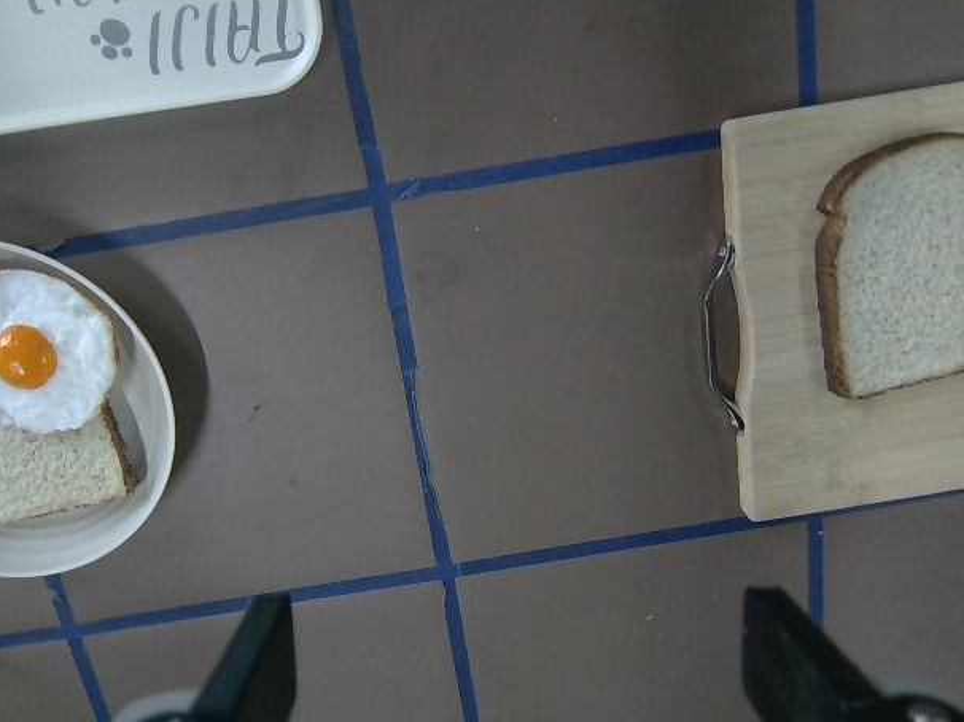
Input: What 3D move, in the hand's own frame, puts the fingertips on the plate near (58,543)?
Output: The fingertips will meet the plate near (58,543) after a gripper-frame move of 251 mm to the left, 94 mm down and 270 mm forward.
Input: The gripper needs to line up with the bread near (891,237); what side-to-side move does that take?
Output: For the bread near (891,237): 219 mm to the right.
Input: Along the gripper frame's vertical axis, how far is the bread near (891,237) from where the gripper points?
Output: Shift 86 mm up to line up.
